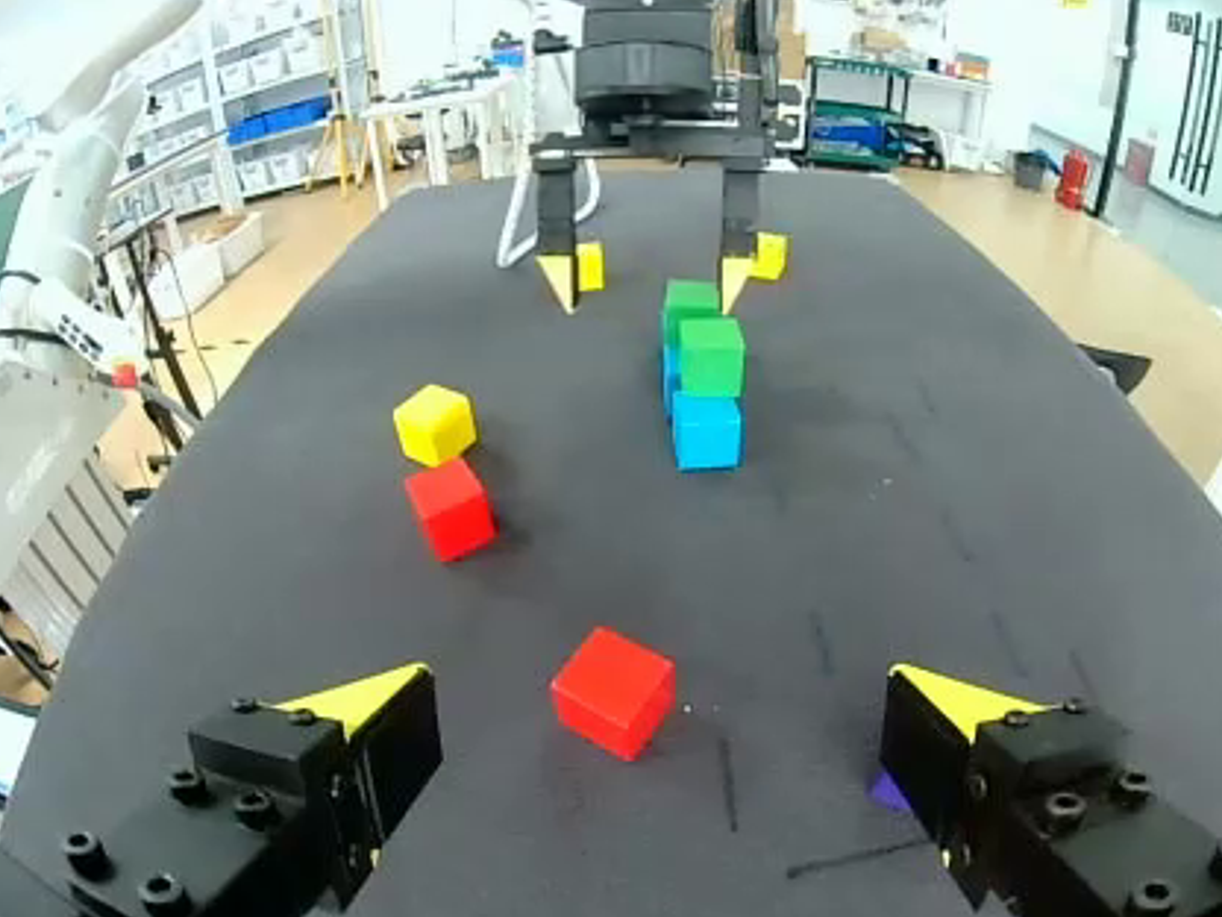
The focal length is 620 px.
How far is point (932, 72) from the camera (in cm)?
378.0
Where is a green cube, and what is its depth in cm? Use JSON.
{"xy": [712, 354], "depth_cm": 29.5}
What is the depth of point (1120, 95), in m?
3.044
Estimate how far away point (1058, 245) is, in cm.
289.2
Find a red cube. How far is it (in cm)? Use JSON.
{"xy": [450, 506], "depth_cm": 25.2}
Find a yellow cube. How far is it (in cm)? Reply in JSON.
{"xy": [439, 418], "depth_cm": 29.9}
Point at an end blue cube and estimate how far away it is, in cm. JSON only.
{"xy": [706, 421], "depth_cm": 30.2}
